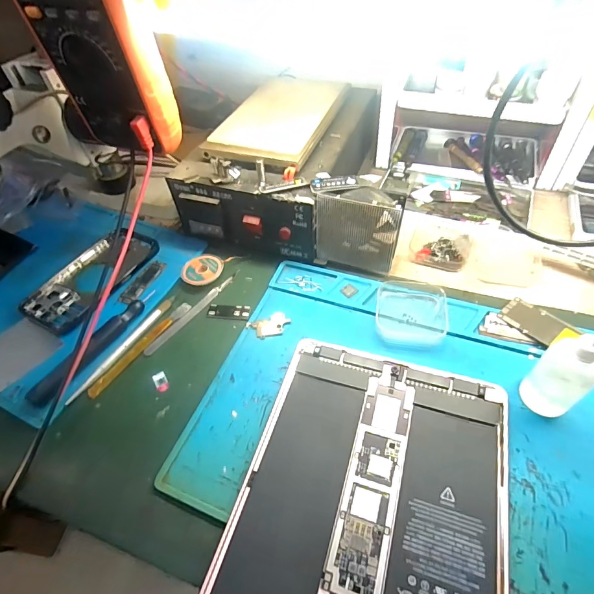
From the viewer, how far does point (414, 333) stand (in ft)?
1.13

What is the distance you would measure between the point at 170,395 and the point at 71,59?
0.27m

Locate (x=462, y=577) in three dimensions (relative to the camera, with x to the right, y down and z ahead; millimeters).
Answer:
(101, 170, 229)

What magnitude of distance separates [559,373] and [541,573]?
12.4cm

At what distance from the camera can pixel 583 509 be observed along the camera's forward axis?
25.0cm

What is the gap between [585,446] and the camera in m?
0.28

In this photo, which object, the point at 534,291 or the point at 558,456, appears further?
the point at 534,291

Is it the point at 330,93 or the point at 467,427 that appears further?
the point at 330,93

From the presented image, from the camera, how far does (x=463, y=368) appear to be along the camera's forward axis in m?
0.32

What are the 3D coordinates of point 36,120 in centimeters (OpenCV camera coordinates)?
(-24.8, -16.9, 35.9)

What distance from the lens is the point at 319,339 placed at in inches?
13.79

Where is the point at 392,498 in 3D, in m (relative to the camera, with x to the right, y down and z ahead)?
(0.066, 0.138, 0.258)

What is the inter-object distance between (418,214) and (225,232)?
0.23 metres

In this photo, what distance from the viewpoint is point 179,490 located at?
0.898ft

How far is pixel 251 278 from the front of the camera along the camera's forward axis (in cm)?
41.0

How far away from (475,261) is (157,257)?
13.80 inches

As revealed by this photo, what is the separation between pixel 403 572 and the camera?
23.2 cm

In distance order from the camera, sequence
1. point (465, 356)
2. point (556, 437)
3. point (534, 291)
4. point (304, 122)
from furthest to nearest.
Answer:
1. point (304, 122)
2. point (534, 291)
3. point (465, 356)
4. point (556, 437)

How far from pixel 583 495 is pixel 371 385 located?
0.16 meters

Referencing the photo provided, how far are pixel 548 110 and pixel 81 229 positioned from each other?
0.57 metres

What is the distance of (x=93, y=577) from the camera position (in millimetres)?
889

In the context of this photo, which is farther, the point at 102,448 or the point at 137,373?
the point at 137,373

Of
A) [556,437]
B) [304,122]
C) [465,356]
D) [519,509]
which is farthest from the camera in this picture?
[304,122]
